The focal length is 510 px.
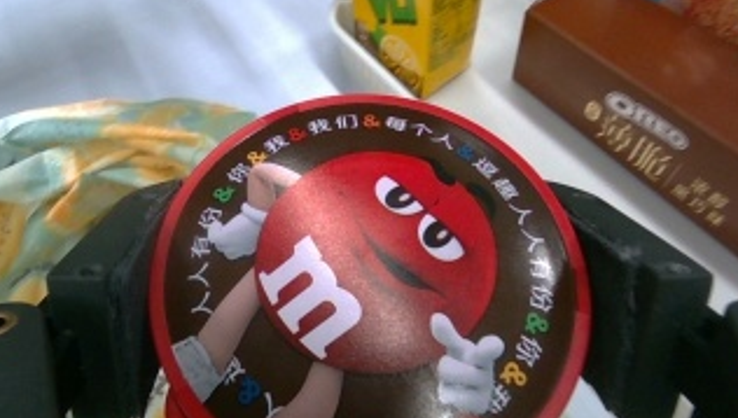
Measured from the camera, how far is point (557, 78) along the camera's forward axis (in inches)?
10.78

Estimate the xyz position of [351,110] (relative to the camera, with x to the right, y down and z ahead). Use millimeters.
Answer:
(-3, -17, 90)

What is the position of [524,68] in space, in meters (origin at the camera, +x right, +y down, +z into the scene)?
(0.087, -0.079, 0.293)

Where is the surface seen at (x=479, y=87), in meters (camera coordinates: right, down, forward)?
(0.066, -0.073, 0.309)

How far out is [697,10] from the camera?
24.9 centimetres

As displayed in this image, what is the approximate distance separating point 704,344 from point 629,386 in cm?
1.1

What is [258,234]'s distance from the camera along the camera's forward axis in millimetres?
79

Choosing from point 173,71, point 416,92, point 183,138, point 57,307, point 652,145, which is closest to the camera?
point 57,307

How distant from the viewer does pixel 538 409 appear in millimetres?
71

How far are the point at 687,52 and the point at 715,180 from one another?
0.196 ft

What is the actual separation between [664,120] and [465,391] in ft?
0.686

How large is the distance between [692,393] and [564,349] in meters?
0.016

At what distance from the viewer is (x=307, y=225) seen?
3.15 inches

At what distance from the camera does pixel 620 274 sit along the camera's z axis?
0.075 metres

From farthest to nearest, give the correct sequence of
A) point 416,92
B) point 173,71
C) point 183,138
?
point 173,71 > point 416,92 > point 183,138

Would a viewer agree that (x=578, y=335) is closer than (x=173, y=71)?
Yes

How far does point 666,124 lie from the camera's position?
233mm

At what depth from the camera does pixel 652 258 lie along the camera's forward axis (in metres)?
0.073

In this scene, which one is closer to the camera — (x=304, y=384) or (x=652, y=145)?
(x=304, y=384)

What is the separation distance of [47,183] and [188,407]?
20.6 cm

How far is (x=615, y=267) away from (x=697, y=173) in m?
0.194

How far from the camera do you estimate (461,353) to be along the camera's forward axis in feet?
0.242
